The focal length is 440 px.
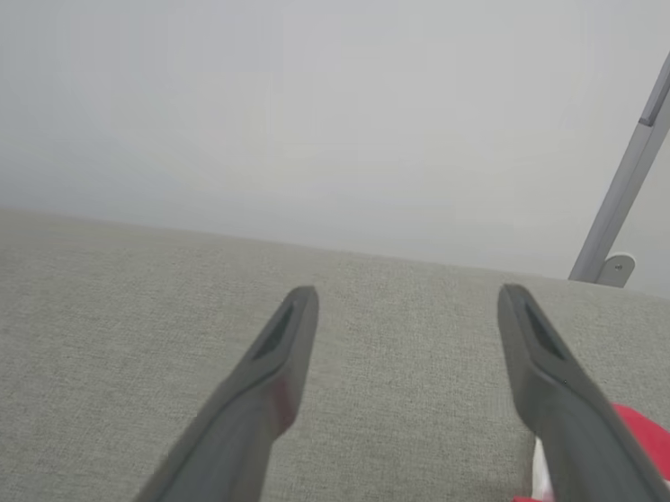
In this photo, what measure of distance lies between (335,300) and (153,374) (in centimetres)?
12.8

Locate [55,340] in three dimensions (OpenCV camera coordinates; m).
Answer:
(-0.173, 0.056, 0.305)

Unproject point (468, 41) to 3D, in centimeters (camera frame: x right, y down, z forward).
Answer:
(12.8, -20.3, 40.6)

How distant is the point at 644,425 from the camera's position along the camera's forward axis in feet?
0.79

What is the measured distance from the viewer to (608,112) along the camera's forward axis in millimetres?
423

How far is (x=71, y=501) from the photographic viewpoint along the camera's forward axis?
0.763 feet

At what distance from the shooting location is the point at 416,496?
234 mm

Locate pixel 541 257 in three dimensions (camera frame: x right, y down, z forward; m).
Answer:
(0.262, 0.009, 0.537)

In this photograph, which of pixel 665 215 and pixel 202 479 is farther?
pixel 665 215

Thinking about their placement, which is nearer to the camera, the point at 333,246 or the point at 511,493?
the point at 511,493

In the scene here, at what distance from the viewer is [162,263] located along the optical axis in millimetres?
372

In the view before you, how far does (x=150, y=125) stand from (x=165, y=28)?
112 millimetres

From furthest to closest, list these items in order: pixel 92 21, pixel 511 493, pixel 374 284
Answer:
pixel 92 21
pixel 374 284
pixel 511 493

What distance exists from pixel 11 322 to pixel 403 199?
36.9 centimetres

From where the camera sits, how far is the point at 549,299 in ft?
1.18

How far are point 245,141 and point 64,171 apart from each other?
235 millimetres

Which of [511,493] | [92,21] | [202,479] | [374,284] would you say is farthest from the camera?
[92,21]

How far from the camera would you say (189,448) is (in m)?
0.07

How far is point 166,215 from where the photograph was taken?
0.59 m

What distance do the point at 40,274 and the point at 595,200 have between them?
21.24 inches

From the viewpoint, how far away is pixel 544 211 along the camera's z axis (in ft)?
1.64

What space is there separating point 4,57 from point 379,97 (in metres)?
0.40

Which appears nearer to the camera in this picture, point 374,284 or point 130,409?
point 130,409
